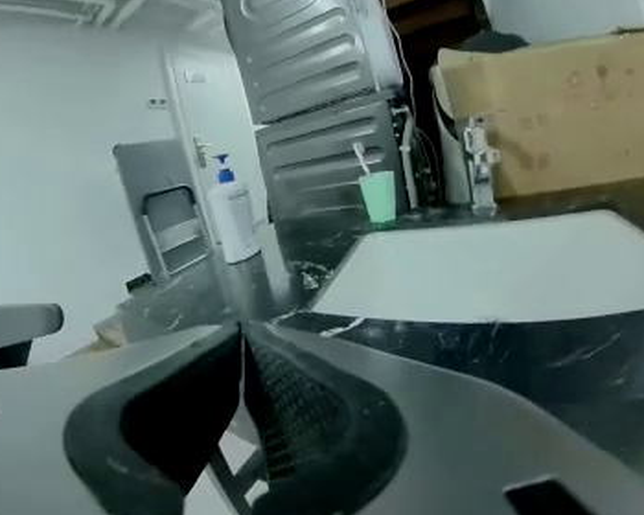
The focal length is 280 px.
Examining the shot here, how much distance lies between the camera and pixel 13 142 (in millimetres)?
952

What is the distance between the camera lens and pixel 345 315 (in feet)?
0.98

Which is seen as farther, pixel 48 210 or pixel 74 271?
pixel 74 271

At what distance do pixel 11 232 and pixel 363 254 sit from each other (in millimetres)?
2032

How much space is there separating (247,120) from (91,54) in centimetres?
193.5

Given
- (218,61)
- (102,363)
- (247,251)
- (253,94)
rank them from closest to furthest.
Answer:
1. (102,363)
2. (247,251)
3. (253,94)
4. (218,61)

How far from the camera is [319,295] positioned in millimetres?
349

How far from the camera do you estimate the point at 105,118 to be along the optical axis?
1.50 m

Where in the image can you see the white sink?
[514, 265]

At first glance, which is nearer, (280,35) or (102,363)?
(102,363)

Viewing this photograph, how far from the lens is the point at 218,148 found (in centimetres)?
259.1

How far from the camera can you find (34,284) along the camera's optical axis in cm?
121.7

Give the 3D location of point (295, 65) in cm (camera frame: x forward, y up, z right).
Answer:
(78.6, 63.4, -5.9)

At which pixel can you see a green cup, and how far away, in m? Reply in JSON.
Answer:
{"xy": [378, 195], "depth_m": 0.557}

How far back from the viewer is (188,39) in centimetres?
207.6

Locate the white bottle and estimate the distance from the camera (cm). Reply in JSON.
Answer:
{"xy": [234, 216], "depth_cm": 47.2}

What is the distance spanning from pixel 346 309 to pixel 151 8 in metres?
3.00

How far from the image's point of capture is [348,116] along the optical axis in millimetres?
814

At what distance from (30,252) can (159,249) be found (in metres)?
0.91

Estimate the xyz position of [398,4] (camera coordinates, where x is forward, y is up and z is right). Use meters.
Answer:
(1.543, 1.755, 0.690)
